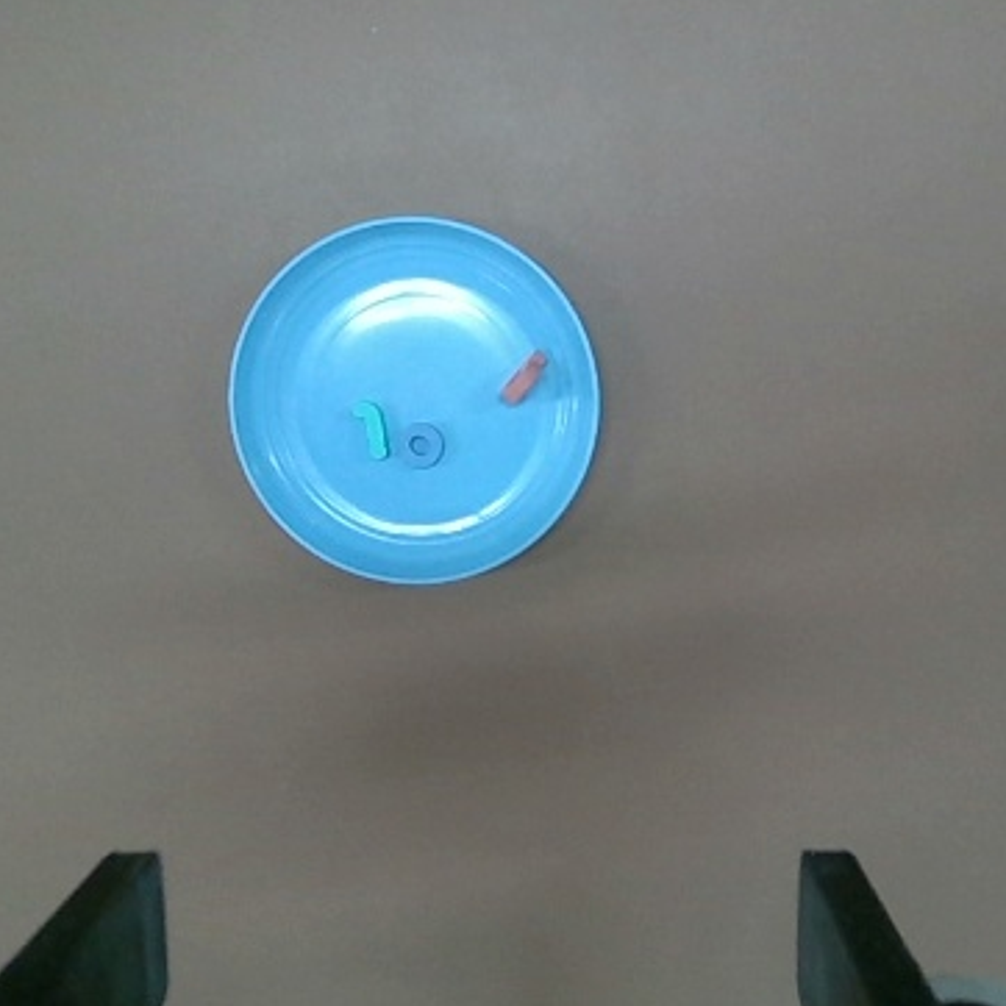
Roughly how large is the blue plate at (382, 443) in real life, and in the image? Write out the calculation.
True size: about 19.7 cm
Opposite edges: (229, 400), (598, 400)
Size in pixels = 598 - 229 = 369 px
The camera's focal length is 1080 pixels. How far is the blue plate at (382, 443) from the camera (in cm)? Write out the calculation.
Distance from the camera = focal length * true size / size in pixels = 1080 * 19.7 / 369 = 57.7 cm
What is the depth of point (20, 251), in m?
0.579
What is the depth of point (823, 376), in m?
0.606
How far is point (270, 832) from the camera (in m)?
0.633
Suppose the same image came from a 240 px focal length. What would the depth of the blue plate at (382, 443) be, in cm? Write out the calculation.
Distance from the camera = focal length * true size / size in pixels = 240 * 19.7 / 369 = 12.8 cm
